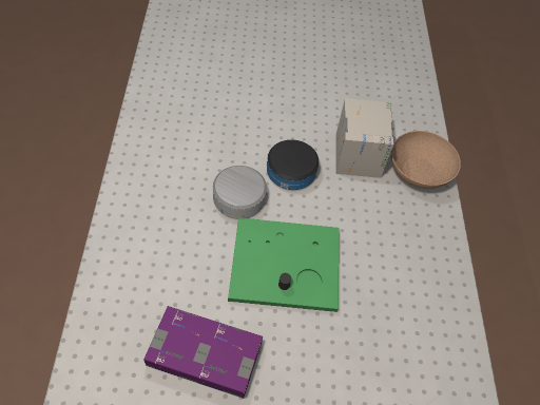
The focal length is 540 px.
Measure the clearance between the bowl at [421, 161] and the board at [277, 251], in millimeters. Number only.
141

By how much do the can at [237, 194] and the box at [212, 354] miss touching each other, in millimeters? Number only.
176

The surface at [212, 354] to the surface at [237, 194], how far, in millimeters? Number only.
251

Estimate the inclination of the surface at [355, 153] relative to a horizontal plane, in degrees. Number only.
90

